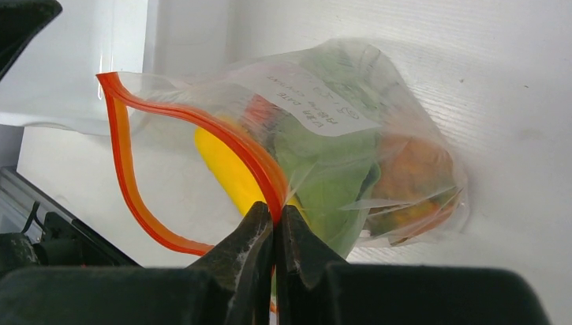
what is distance of pixel (260, 59) to the camera
A. 0.409 m B. 0.820 m
A
Between pixel (4, 181) and pixel (555, 34), what's closest to the camera?
A. pixel (555, 34) B. pixel (4, 181)
A
What's the length of the vector from pixel (555, 34) to pixel (446, 131)?
A. 0.053 m B. 0.115 m
B
Please tell me the depth of pixel (368, 53) as seen from the camera.
A. 0.357 m B. 0.175 m C. 0.250 m
A
Tell me the distance from the viewpoint to pixel (435, 12).
A. 0.156 m B. 0.331 m
B
